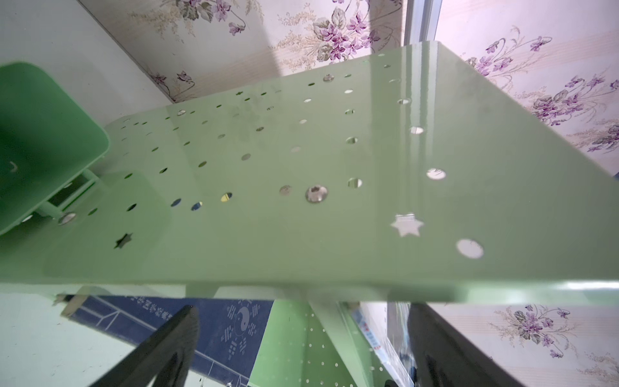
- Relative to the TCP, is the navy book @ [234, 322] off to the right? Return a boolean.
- False
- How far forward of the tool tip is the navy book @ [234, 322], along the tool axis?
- Around 7 cm to go.
